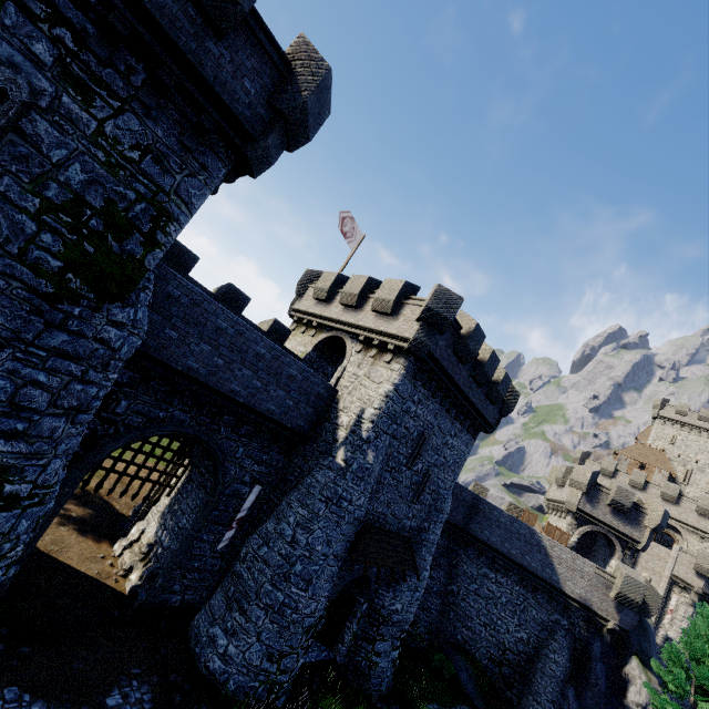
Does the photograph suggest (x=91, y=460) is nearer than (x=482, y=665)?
Yes

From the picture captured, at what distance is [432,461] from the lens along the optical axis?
19.0m

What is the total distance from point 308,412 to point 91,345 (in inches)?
376

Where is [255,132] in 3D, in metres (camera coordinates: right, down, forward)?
(-2.40, -5.38, 8.59)

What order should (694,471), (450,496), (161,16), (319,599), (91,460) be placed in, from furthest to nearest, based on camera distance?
(694,471), (450,496), (319,599), (91,460), (161,16)

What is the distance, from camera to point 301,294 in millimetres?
22391

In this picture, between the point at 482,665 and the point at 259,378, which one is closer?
the point at 259,378

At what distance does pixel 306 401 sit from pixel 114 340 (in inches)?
346

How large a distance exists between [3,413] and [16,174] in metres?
4.50

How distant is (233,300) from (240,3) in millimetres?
11238

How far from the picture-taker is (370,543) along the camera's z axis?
1584 cm

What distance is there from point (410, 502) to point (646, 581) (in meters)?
19.9

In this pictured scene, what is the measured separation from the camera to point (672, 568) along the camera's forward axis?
3453 centimetres

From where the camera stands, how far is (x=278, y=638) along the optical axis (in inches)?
503

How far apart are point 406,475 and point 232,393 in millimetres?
9478

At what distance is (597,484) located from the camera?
2875 centimetres

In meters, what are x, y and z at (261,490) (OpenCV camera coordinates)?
(-4.18, 6.12, 16.00)

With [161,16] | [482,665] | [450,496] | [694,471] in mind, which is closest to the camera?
[161,16]

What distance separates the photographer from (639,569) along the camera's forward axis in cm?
3612

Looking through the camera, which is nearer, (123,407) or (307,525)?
(123,407)

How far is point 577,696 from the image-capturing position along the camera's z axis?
21.3 metres

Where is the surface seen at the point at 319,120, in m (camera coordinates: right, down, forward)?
(-0.96, -6.46, 9.77)

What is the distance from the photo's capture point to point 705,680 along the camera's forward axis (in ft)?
58.1
